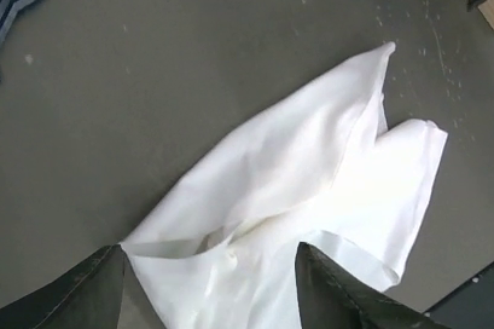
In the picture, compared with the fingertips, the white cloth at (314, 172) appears higher.
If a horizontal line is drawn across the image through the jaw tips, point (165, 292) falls below it.
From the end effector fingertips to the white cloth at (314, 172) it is 201 mm.
